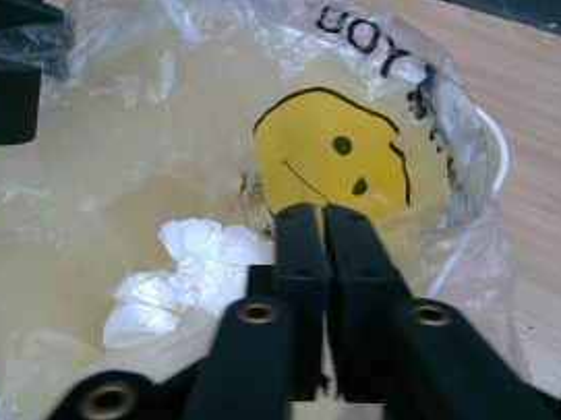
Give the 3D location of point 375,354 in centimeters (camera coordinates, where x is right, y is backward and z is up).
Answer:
(1.6, -7.5, -2.4)

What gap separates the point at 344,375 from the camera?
74mm

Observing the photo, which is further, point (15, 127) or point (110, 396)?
point (15, 127)

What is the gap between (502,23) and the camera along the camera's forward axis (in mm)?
397

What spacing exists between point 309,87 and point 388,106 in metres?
0.030

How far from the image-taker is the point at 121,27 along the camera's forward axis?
0.507 ft

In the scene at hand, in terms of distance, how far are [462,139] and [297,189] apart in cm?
8.2

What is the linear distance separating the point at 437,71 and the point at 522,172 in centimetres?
19.7

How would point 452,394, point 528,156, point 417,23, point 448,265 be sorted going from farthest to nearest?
point 417,23 > point 528,156 > point 448,265 > point 452,394

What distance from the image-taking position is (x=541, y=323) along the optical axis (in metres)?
0.246

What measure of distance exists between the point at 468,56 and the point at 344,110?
26.6cm

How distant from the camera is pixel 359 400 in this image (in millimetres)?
75

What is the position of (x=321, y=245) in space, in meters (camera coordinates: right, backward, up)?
(0.008, -0.085, -0.007)

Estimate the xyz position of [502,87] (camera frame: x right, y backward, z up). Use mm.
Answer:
(174, -352, 96)

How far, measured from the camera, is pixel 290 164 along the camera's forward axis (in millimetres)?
184

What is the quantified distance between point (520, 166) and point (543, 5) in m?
1.462

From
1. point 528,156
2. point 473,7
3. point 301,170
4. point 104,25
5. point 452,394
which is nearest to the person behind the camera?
point 452,394

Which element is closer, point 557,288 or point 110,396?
point 110,396

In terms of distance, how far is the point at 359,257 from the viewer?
8.2 cm

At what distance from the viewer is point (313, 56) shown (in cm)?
16.3

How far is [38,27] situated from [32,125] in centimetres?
5.8

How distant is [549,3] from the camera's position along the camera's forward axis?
1.445 meters

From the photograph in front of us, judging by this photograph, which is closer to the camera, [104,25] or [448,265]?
[448,265]
